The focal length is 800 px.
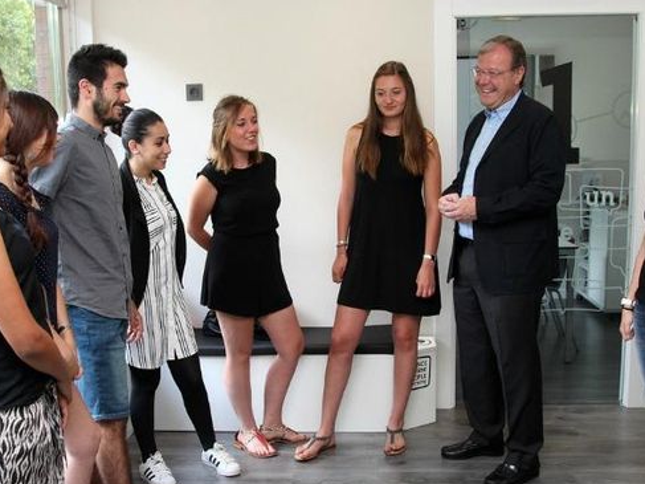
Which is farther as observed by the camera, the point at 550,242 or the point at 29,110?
the point at 550,242

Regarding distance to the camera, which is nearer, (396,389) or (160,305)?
(160,305)

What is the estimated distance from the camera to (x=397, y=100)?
11.2 feet

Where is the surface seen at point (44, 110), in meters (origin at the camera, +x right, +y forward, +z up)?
(-0.75, 2.14, 0.35)

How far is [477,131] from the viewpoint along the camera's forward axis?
3401 mm

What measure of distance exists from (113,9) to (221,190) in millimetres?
1404

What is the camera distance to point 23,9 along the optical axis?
12.0 ft

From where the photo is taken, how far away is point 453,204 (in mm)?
3245

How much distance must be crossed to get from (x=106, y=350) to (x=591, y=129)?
3.22 m

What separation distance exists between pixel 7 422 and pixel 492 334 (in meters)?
2.15

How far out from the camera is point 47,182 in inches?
92.0

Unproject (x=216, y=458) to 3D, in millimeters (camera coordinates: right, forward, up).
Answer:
(-461, 3425, -938)

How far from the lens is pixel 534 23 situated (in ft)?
14.7

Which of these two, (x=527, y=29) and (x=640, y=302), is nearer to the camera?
(x=640, y=302)

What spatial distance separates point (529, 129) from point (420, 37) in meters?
1.18

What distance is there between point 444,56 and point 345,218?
43.0 inches

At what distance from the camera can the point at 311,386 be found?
388 cm

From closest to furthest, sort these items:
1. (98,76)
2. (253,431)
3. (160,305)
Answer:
(98,76)
(160,305)
(253,431)

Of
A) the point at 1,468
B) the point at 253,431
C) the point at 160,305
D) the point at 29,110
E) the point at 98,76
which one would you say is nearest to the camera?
the point at 1,468

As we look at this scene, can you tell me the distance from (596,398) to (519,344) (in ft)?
4.66

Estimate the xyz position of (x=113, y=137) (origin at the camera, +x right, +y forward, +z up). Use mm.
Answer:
(-1110, 4232, 553)

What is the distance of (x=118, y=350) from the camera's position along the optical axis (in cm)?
257

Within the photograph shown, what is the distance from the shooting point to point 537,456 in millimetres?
3306
